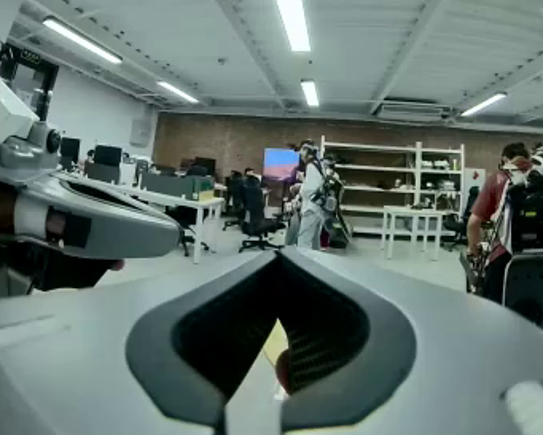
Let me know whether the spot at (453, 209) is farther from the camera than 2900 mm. yes
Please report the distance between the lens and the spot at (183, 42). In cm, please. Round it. 261 cm
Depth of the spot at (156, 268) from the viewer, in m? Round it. 2.73 m
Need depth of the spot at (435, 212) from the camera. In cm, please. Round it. 347 cm
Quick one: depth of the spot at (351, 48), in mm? 2442 mm
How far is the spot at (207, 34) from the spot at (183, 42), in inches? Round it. 20 in
